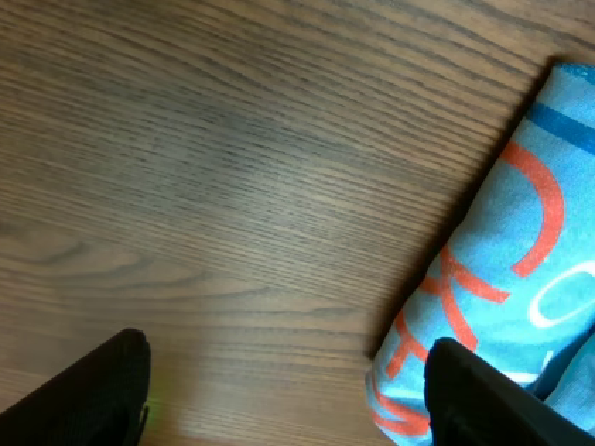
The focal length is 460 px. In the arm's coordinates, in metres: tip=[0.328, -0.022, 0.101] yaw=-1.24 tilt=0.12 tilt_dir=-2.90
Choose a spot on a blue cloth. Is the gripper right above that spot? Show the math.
Blue cloth: pixel (582, 282)
Spot straight below the gripper: (292, 129)
Offset right in the picture ≈ 0.119 m
Offset up in the picture ≈ -0.050 m
Picture right, in the arm's axes = (cos(yaw), sin(yaw)) = (cos(-1.24), sin(-1.24)) = (0.325, -0.946)
Picture up, in the arm's axes = (-sin(yaw), cos(yaw)) = (0.946, 0.325)
Move = offset right * picture right + offset up * picture up = 0.119 * (0.325, -0.946) + (-0.050) * (0.946, 0.325) = (-0.009, -0.129) m
Target = tip + move = (0.328, -0.022) + (-0.009, -0.129) = (0.319, -0.151) m
Distance to move = sqrt((-0.009)^2 + (-0.129)^2) = 0.129 m
Lined up (within 0.02 m)? 0.129 >= 0.02, so no
